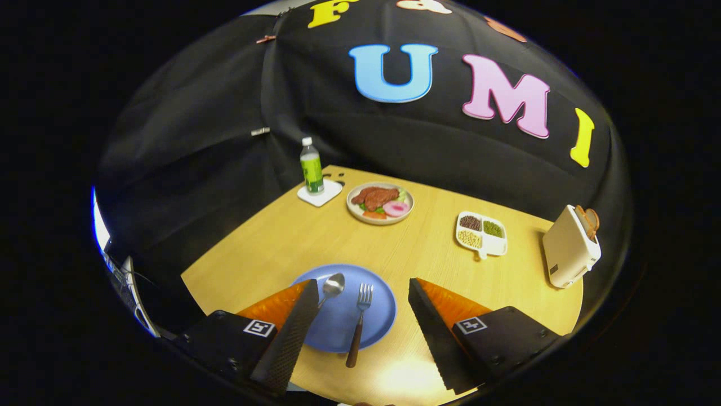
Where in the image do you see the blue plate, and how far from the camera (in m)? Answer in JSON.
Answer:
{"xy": [377, 316], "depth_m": 0.263}

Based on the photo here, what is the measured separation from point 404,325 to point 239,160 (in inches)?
39.27

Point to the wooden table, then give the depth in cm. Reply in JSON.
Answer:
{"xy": [270, 242], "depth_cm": 41.7}

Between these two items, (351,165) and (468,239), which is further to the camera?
(351,165)

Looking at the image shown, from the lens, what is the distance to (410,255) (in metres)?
0.39

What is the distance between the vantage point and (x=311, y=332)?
0.23 metres

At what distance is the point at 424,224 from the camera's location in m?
0.49

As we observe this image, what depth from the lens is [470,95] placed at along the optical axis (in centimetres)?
41.7

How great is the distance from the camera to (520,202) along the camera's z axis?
55.0 centimetres

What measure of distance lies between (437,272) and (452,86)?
0.64m

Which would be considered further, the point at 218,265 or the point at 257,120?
the point at 257,120

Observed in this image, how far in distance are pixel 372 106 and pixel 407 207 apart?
0.47 metres

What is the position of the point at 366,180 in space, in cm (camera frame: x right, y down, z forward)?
(0.9, -13.9, 73.0)

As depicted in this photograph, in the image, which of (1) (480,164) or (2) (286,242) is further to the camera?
(1) (480,164)

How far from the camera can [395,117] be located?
59.7cm

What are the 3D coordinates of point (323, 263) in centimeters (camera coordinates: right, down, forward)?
(-8.9, 13.0, 37.3)

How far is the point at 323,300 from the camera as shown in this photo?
28.9 cm

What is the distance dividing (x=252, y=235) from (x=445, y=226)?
53.2 centimetres

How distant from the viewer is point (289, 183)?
1010 millimetres
